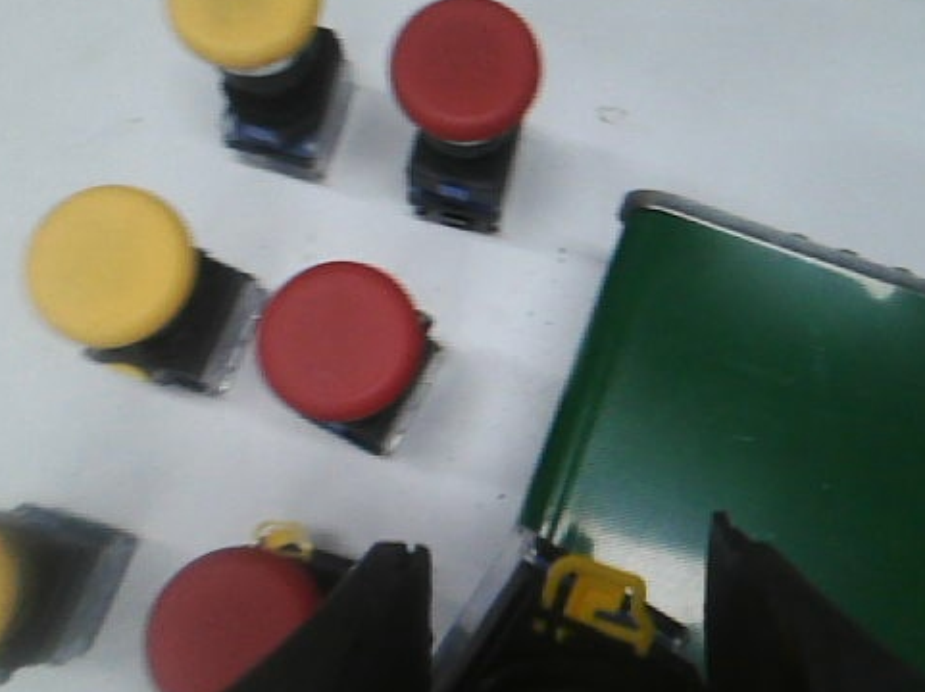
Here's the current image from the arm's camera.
1. From the camera's view, which of the two is not the leftmost: the yellow button @ 112,254 or the red button @ 468,66?
the red button
2. If the yellow button @ 112,254 were in the middle of the frame, which direction, right or left, would the camera turn to put the red button @ 468,66 there instead?
right
3. In pixel coordinates where y counts downward from the top row, which of the yellow button @ 112,254 or the red button @ 468,66 has the larger y value?
the yellow button
